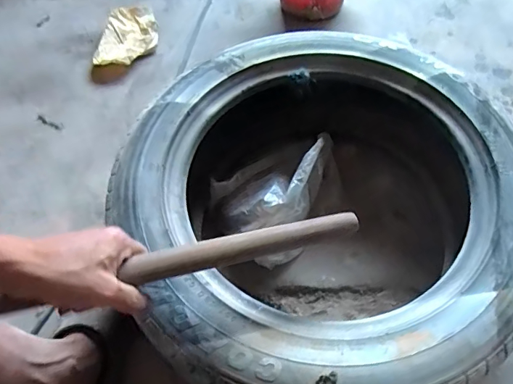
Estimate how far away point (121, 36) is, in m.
1.07
